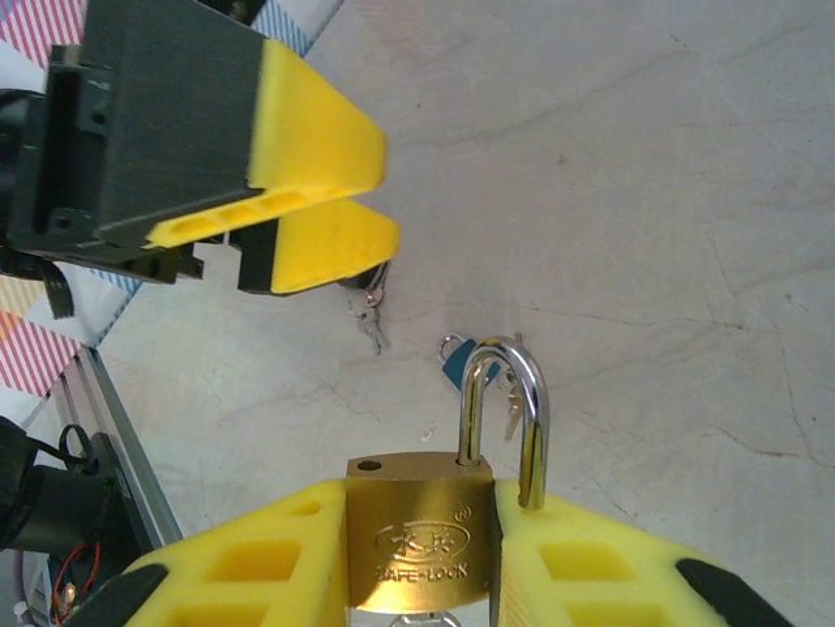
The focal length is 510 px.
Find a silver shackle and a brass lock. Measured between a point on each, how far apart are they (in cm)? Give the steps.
Silver shackle: pixel (505, 352), depth ≈ 8.3 cm
Brass lock: pixel (424, 536), depth ≈ 8.2 cm
Difference across the image ≈ 3.2 cm
Depth difference = 8.3 - 8.2 = 0.1 cm
Distance = sqrt(difference across the image^2 + depth difference^2) = sqrt(3.2^2 + 0.1^2) = 3.2 cm
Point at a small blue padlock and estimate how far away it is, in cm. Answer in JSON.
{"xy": [453, 362], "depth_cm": 28.3}
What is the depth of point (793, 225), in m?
0.221
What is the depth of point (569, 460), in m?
0.232
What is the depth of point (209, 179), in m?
0.110
